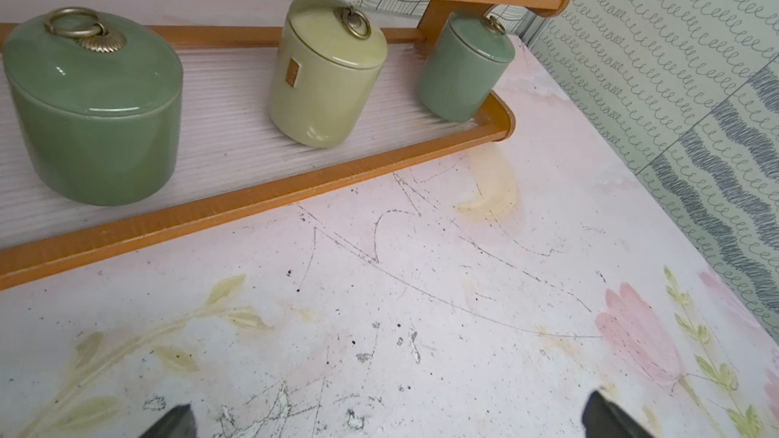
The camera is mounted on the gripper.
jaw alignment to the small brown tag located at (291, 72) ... left by 0.075 metres, then up by 0.033 metres
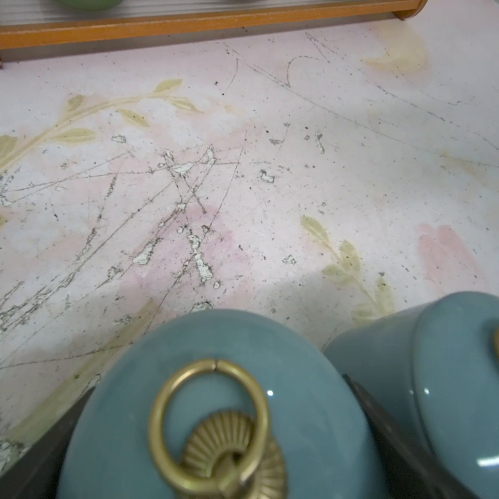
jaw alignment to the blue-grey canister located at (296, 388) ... right by 0.018 metres, then up by 0.027 metres
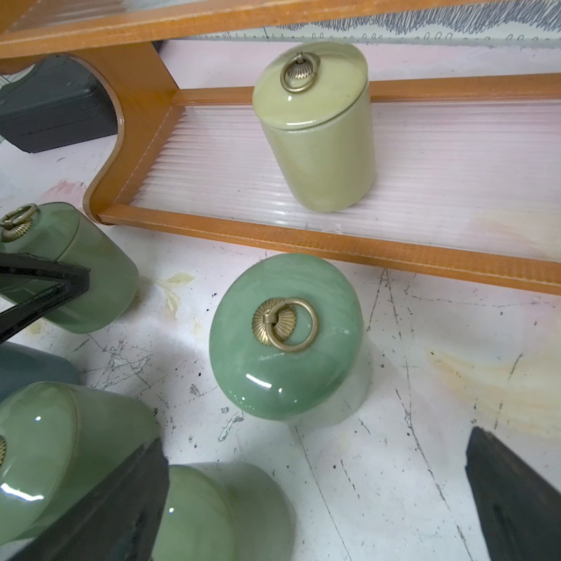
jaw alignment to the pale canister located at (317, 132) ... right by 0.000 metres, then up by 0.074 metres
